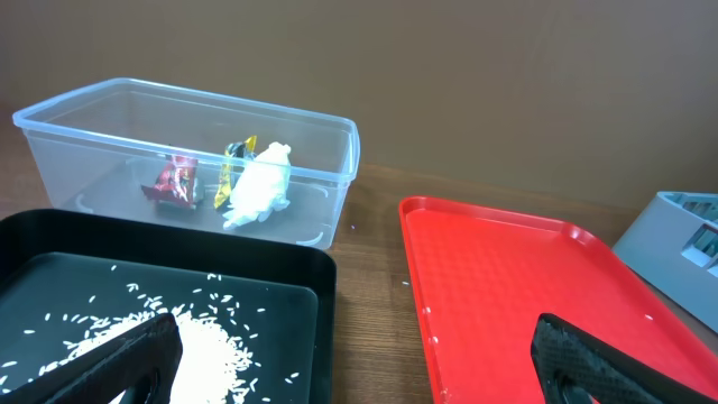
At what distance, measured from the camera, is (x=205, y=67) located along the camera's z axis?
0.55 m

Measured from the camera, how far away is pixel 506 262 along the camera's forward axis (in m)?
0.45

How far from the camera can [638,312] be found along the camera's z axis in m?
0.41

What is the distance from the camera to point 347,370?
27.9cm

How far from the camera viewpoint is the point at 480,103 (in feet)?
1.92

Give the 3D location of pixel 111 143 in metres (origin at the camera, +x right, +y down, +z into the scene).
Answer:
(-0.218, -0.053, 0.318)

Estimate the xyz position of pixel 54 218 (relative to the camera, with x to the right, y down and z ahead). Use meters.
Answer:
(-0.259, 0.013, 0.306)

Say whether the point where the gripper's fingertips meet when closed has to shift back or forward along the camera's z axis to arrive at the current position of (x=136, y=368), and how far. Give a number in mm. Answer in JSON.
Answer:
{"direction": "back", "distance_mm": 19}

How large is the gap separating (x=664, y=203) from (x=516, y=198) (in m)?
0.20

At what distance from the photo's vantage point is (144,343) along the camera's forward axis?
3.11 inches

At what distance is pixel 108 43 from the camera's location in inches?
20.62

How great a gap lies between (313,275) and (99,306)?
170 mm

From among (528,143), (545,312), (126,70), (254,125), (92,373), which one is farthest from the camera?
(528,143)

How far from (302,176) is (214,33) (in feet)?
1.07

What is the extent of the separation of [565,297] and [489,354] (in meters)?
0.15

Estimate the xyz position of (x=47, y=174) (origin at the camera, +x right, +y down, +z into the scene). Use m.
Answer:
(-0.295, -0.027, 0.341)

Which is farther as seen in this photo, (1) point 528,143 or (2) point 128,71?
(1) point 528,143

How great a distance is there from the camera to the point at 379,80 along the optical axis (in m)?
0.56

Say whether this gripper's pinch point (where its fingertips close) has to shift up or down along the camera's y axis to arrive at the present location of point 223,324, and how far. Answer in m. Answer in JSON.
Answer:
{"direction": "down", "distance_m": 0.063}

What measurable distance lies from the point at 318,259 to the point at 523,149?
1.507 ft

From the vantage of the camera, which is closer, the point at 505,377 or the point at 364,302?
the point at 505,377

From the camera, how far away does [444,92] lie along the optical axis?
1.880ft

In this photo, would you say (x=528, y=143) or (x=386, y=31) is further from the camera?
(x=528, y=143)

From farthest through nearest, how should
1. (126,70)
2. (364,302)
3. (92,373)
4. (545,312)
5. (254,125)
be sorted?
(126,70), (254,125), (545,312), (364,302), (92,373)

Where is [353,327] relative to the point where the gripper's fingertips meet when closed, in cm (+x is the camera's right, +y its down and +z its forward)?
(-0.4, 7.4, 22.1)

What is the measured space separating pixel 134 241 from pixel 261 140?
0.725 ft

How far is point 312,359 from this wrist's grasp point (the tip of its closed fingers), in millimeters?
206
